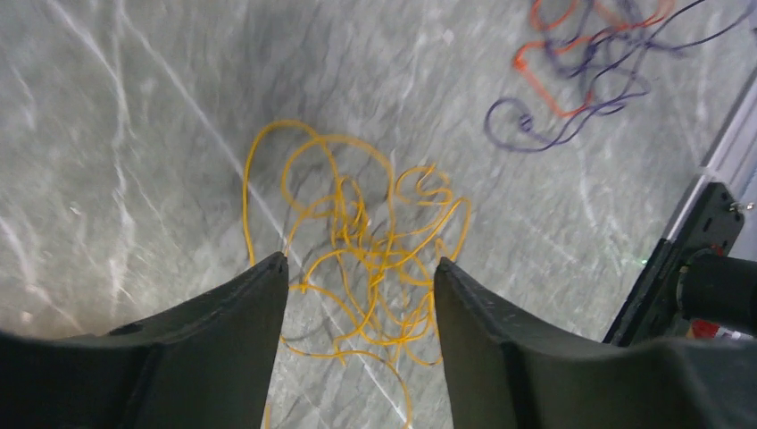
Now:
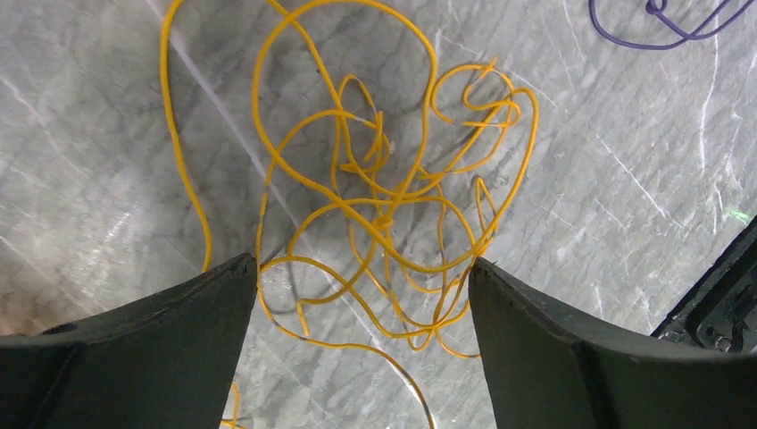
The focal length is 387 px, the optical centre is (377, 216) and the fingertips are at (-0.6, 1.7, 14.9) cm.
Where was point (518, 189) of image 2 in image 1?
[460, 247]
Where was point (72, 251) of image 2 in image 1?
[165, 300]
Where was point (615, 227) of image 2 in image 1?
[538, 272]
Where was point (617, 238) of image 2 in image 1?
[541, 281]
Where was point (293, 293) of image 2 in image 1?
[306, 327]
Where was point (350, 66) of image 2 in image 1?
[340, 174]
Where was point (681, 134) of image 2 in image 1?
[571, 203]
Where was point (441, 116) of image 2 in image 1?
[402, 199]
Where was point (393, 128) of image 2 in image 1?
[369, 211]
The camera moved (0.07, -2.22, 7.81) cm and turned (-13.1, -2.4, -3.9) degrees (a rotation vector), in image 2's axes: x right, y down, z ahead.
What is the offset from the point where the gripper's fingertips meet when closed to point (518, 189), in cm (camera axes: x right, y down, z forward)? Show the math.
In image 1: (460, 247)
Lens distortion: small
With the camera's turn undone = (460, 247) rotated by (13.1, 2.4, 3.9) degrees = (478, 164)
Disparity in x = 478 - 518 = -40 px
Pixels from centre = 478 - 377 = 101 px
Depth = (focal length * move right - pixels from centre * move ahead) / disparity = (387 * 0.07 - 101 * 7.81) / (-40) = (27.09 - 788.81) / (-40) = -761.72 / (-40) = 19.0 cm
Right of the camera = (x - centre x) * depth / focal length = (518 - 377) * 19.0 / 387 = 6.9 cm
Down from the camera = (y - centre y) * depth / focal length = (189 - 216) * 19.0 / 387 = -1.3 cm
Offset = (right, down, depth) - fingertips = (6.9, -1.3, 19.0) - (-0.6, 1.7, 14.9) = (7.5, -3.0, 4.1) cm
Between the fingers? no
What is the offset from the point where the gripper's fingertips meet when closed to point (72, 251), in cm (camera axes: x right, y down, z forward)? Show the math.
In image 1: (165, 300)
Lens distortion: small
With the camera's turn undone = (165, 300) rotated by (13.1, 2.4, 3.9) degrees = (187, 196)
Disparity in x = 187 - 72 = 115 px
Pixels from centre = 187 - 377 = -190 px
Depth = (focal length * move right - pixels from centre * move ahead) / disparity = (387 * 0.07 - (-190) * 7.81) / 115 = (27.09 - (-1483.9)) / 115 = 1510.99 / 115 = 13.1 cm
Right of the camera: about -10.5 cm
Down from the camera: about 1.2 cm
Offset = (right, down, depth) - fingertips = (-10.5, 1.2, 13.1) - (-0.6, 1.7, 14.9) = (-9.9, -0.5, -1.8) cm
Between the fingers? no
